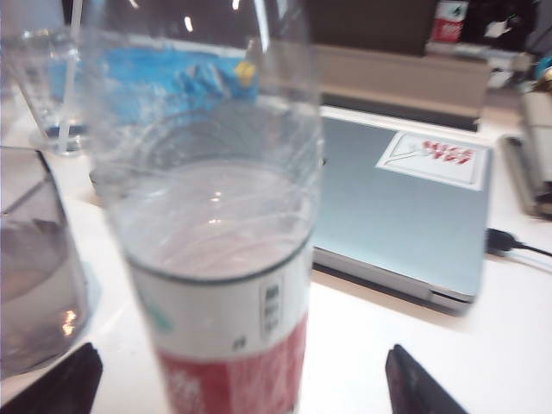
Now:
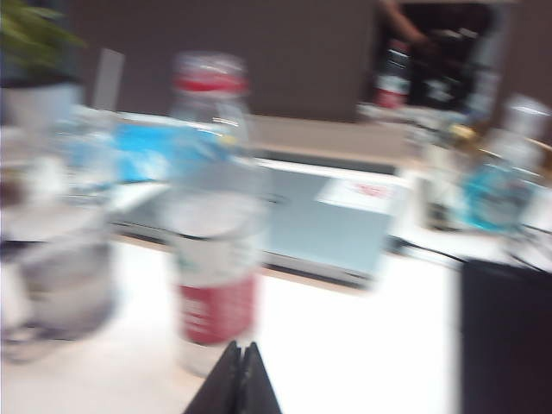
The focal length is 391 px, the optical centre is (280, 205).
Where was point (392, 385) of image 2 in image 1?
out of view
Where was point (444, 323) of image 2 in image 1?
out of view
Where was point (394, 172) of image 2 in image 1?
[469, 128]
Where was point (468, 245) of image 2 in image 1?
out of view
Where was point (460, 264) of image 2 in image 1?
out of view
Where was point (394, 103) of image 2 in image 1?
[455, 40]
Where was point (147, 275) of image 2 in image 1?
hidden
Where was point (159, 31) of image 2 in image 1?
out of view
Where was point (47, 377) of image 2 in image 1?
out of view
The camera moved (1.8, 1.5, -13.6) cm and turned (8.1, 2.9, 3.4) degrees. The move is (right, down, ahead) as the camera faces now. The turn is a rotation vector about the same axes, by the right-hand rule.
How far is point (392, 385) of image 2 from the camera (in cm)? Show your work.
In image 1: out of view, so can't triangulate
Estimated depth: about 28.7 cm
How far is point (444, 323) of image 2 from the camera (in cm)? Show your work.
In image 1: out of view, so can't triangulate
Estimated depth: about 34.2 cm
